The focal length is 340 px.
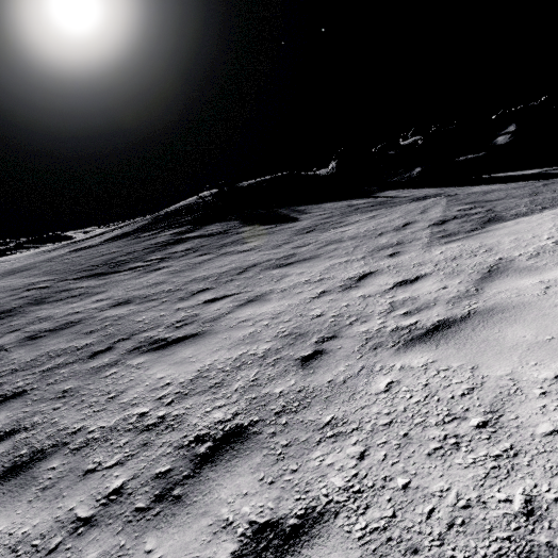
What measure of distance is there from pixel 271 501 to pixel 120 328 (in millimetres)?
5748

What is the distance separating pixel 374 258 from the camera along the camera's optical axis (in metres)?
7.16

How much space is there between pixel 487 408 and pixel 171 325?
5.54m

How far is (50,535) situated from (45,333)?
639 cm

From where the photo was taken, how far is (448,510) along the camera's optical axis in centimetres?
162

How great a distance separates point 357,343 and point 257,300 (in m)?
3.11

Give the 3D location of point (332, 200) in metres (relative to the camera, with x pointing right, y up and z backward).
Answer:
(3.19, 4.54, -19.99)

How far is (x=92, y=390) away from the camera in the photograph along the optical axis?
4.74m

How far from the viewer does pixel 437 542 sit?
1.50m

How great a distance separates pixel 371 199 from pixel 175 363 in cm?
1505

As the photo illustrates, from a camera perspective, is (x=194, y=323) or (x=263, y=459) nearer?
(x=263, y=459)

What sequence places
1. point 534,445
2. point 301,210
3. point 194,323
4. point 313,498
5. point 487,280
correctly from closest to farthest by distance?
point 534,445 → point 313,498 → point 487,280 → point 194,323 → point 301,210

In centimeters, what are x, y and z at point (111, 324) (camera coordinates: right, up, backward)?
(-351, -97, -740)

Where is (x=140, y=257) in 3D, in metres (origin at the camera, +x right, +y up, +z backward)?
(-5.86, 0.89, -15.01)

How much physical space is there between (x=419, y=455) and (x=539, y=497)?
64 centimetres

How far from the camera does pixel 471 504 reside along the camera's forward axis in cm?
160

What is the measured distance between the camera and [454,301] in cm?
390

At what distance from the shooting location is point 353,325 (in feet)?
13.9

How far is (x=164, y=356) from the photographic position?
5157 millimetres

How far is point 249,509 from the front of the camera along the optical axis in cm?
215

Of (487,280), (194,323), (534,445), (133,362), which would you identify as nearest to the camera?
(534,445)

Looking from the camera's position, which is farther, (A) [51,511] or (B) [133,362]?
(B) [133,362]

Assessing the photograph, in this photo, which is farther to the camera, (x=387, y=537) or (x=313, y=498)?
(x=313, y=498)
